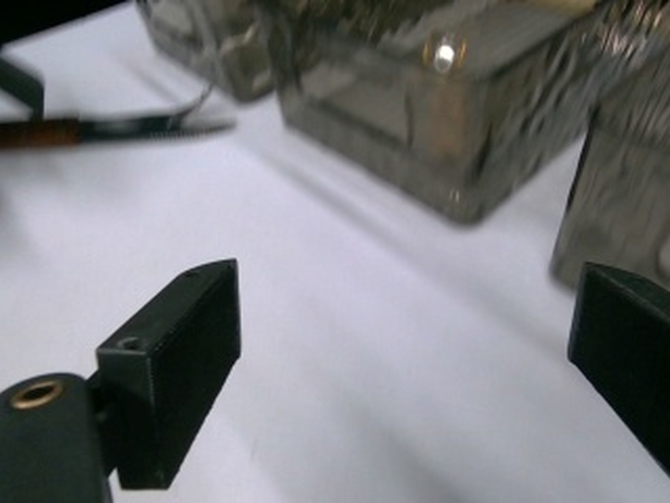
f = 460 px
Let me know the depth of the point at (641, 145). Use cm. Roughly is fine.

Somewhere near 12 cm.

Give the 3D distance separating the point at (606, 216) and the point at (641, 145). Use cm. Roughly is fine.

About 3 cm.

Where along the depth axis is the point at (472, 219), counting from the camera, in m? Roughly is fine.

Estimated at 0.21 m.

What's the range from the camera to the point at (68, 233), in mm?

Roughly 256 mm from the viewpoint.

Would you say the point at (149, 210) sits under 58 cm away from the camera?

Yes.

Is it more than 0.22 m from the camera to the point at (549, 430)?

No.

